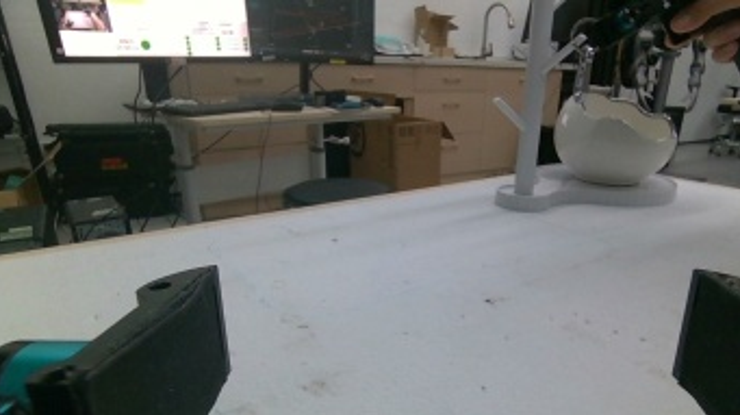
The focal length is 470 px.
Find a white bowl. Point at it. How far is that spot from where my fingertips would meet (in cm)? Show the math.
Where the fingertips would meet: at (443, 292), depth: about 11.4 cm
White bowl: at (615, 142), depth: about 51.0 cm
Ahead = object depth - fingertip depth = 51.0 - 11.4 = 39.6 cm
Right of the fingertips: about 22.0 cm
Down from the fingertips: about -13.6 cm
Distance = sqrt(ahead^2 + right^2 + down^2) = sqrt(39.6^2 + 22.0^2 + (-13.6)^2) = 47.3 cm
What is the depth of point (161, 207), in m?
2.24
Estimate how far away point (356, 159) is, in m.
2.58
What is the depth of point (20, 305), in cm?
28.3
